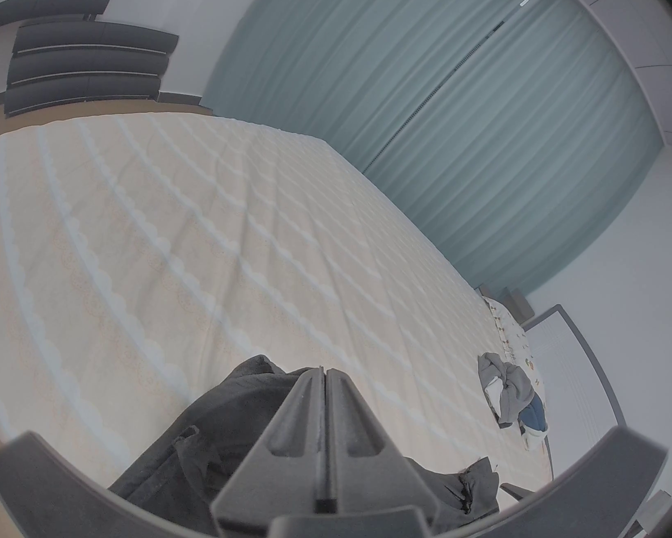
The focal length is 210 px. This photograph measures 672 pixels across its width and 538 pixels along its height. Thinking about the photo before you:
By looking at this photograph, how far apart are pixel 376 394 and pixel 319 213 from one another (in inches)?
15.25

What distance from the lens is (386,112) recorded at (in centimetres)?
118.2

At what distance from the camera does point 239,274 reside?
0.827 feet

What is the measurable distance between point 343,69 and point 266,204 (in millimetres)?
1434

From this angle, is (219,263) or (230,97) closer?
(219,263)

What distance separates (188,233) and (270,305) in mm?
141

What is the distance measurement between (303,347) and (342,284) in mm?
156

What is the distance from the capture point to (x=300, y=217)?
0.423 m

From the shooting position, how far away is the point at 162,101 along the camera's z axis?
44.36 inches

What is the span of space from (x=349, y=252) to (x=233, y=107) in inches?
76.63

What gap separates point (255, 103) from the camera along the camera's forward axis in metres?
1.388

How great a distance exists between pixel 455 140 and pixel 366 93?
0.653 metres

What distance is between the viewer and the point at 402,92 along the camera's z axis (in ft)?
3.572

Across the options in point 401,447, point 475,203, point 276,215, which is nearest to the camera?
point 401,447

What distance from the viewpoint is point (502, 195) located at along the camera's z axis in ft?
3.987

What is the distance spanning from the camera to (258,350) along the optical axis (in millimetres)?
210

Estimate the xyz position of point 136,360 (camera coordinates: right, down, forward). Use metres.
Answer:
(-0.166, 0.078, 0.126)

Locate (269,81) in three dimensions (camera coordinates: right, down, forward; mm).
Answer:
(-503, -1465, 1266)

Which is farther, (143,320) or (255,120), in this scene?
(255,120)

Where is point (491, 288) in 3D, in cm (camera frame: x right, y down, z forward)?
(134.8, 16.7, 160.7)

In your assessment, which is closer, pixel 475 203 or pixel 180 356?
pixel 180 356

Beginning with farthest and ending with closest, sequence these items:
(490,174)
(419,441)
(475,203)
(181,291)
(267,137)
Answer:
(475,203), (490,174), (267,137), (419,441), (181,291)

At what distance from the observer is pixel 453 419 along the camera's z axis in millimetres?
341
